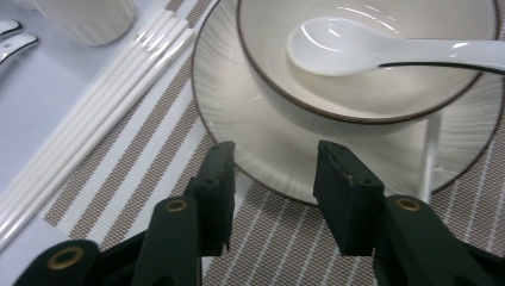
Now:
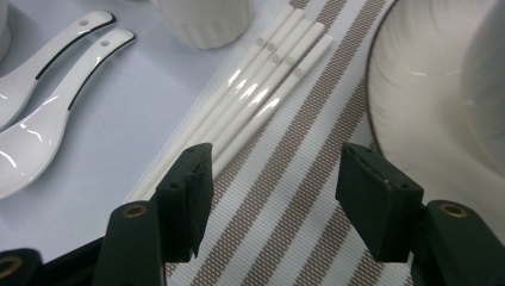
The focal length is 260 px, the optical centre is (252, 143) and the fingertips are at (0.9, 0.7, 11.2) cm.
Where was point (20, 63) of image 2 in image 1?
out of view
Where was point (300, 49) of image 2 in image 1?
[167, 40]
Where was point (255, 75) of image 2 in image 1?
[131, 64]
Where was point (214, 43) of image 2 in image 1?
[100, 40]
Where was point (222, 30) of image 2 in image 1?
[101, 29]
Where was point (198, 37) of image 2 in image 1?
[83, 36]
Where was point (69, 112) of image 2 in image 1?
out of view
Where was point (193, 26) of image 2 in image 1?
[74, 26]
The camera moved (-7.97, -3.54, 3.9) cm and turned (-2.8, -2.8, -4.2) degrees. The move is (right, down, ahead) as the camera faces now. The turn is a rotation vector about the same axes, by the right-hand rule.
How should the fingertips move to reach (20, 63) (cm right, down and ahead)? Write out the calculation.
Match in image 1: out of view, so can't triangulate
Depth ≈ 18.8 cm
Right of the camera = (x − centre x) × depth ÷ focal length = (20 − 252) × 18.8 ÷ 260 = -16.8 cm
Down from the camera = (y − centre y) × depth ÷ focal length = (63 − 143) × 18.8 ÷ 260 = -5.8 cm
Offset = (right, down, depth) − fingertips = (-16.8, -5.8, 18.8) − (0.9, 0.7, 11.2) = (-17.7, -6.5, 7.6) cm
Between the fingers? no
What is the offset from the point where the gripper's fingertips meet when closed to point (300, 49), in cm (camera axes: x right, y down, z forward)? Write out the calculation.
Match in image 1: (167, 40)
Lens distortion: small
Corrected for the turn = (167, 40) rotated by (2.8, 2.8, 4.2) degrees = (187, 21)
Shift in x = 187 − 300 = -113 px
Pixels from centre = 187 − 252 = -65 px
Depth = (focal length × move right − pixels from centre × move ahead) ÷ shift = (260 × (-7.97) − (-65) × 3.9) ÷ (-113) = (-2072.2 − (-253.5)) ÷ (-113) = -1818.7 ÷ (-113) = 16.1 cm
Right of the camera = (x − centre x) × depth ÷ focal length = (300 − 252) × 16.1 ÷ 260 = 3.0 cm
Down from the camera = (y − centre y) × depth ÷ focal length = (49 − 143) × 16.1 ÷ 260 = -5.8 cm
Offset = (right, down, depth) − fingertips = (3.0, -5.8, 16.1) − (0.9, 0.7, 11.2) = (2.1, -6.5, 4.9) cm
Between the fingers? no
